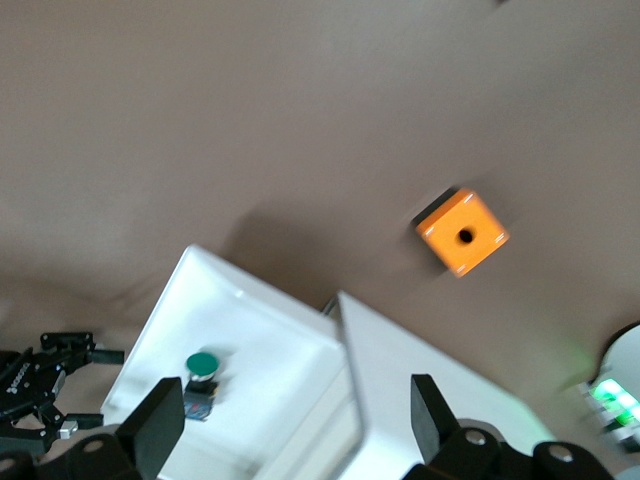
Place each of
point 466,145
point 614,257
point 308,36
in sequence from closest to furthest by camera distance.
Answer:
point 308,36
point 466,145
point 614,257

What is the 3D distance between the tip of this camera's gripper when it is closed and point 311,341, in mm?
325

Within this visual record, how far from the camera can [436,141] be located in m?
0.490

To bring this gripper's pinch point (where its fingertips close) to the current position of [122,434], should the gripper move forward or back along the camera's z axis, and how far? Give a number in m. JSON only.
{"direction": "back", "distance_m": 0.050}

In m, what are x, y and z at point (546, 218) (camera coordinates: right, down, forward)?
(0.304, -0.031, 0.521)

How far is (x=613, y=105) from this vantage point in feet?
1.576

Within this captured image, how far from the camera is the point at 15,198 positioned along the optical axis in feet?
1.626

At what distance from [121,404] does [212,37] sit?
18.55 inches

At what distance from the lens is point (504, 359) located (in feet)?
1.914

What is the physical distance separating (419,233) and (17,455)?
47.7cm

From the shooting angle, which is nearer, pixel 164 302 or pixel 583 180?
pixel 164 302

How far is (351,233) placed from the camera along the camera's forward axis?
522mm

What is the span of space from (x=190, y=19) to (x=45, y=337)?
44.5 centimetres

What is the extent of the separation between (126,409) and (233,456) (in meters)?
0.157

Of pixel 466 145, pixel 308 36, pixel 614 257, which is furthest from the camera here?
pixel 614 257

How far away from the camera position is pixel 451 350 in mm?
575

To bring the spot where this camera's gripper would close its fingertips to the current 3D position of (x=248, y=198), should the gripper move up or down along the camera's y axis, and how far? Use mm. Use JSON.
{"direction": "up", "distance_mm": 116}

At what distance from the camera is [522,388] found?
59.9 cm

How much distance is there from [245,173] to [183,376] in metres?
0.272

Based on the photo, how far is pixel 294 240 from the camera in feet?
1.718

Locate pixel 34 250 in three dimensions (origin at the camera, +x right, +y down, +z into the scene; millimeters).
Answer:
(-387, 12, 515)

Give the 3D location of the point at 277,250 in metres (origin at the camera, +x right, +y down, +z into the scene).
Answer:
(-0.061, 0.012, 0.526)

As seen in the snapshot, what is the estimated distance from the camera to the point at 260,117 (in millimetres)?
478

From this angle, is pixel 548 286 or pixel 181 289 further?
pixel 548 286

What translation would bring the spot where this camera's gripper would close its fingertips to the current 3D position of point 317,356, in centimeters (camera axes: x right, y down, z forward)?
(0.5, 8.4, 32.1)

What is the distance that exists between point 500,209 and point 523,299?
0.467ft

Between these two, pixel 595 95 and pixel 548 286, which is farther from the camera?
pixel 548 286
